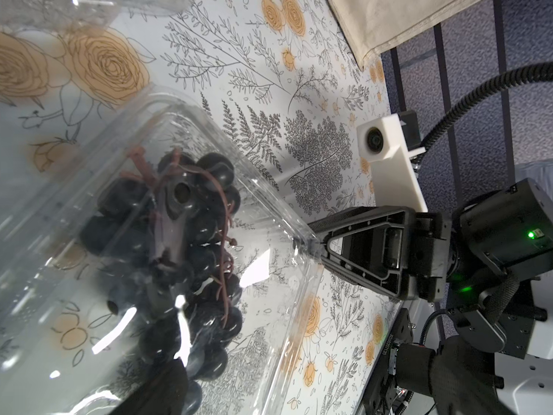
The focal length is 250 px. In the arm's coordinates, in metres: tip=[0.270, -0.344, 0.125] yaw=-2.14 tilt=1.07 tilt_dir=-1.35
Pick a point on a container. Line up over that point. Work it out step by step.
Container: at (87, 295)
Going straight down, the gripper lands at: (172, 333)
Offset right in the image ~ -0.044 m
Offset up in the image ~ 0.023 m
Image right, in the arm's axes = (cos(yaw), sin(yaw)) = (cos(-2.14), sin(-2.14)) = (-0.539, -0.842)
Image up, in the arm's axes = (-sin(yaw), cos(yaw)) = (0.842, -0.539)
Move = offset right * image right + offset up * image up = -0.044 * (-0.539, -0.842) + 0.023 * (0.842, -0.539) = (0.043, 0.025) m
New position = tip + move = (0.270, -0.344) + (0.043, 0.025) = (0.313, -0.319) m
Distance to move = sqrt(0.043**2 + 0.025**2) = 0.050 m
Lined up to begin with (within 0.02 m)? 0.050 >= 0.02, so no
